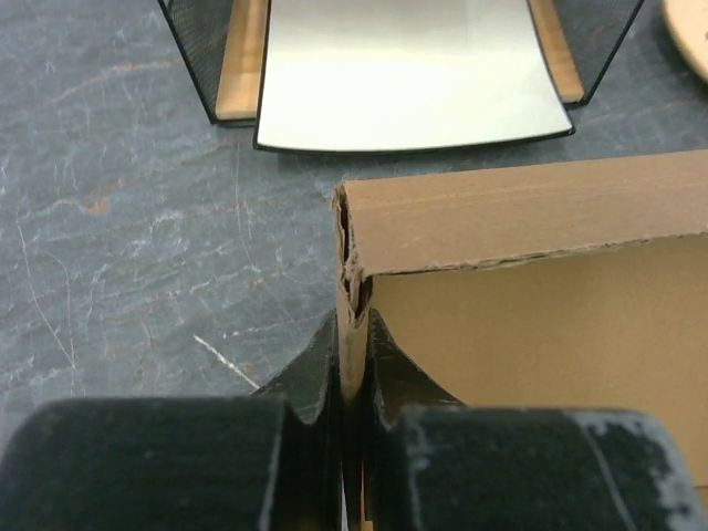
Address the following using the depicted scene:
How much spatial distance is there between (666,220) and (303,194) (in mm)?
247

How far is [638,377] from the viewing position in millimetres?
185

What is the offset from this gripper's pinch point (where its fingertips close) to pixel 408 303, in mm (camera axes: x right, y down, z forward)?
(20, -5, 14)

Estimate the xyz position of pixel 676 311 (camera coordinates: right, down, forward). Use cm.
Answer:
(13.3, 1.9, 18.1)

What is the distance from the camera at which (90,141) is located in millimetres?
347

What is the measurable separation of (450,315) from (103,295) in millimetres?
237

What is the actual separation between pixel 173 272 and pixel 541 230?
0.842ft

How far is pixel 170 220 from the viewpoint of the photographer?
12.21 inches

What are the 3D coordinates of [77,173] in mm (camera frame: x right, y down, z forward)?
(-219, -73, 333)

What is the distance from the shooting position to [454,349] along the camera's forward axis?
0.171 metres

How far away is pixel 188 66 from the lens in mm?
292

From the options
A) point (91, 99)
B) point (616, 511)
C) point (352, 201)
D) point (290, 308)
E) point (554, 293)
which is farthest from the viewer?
point (91, 99)

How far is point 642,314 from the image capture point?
0.178 meters

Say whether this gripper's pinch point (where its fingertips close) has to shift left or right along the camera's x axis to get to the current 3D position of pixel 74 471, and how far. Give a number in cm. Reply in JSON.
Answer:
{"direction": "left", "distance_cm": 1.9}

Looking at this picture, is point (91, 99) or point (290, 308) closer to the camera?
point (290, 308)

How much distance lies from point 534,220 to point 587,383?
115mm

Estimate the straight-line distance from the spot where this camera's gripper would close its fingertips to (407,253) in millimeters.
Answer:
63

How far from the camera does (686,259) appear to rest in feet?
0.581

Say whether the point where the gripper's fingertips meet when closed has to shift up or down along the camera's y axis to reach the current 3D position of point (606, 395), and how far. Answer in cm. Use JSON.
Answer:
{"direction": "down", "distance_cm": 3.7}

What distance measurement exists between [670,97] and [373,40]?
0.794 ft

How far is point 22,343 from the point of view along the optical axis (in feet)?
0.899

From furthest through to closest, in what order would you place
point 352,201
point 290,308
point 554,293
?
point 290,308 → point 554,293 → point 352,201

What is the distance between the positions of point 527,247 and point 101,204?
324 millimetres

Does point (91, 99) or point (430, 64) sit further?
point (91, 99)

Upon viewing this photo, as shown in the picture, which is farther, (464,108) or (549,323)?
(464,108)

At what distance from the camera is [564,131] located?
280 millimetres

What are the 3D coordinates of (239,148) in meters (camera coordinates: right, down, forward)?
(-0.094, -0.092, 0.337)
